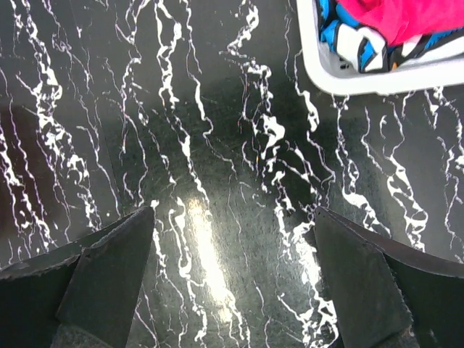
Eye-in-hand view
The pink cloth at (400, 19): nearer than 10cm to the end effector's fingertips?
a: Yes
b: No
b

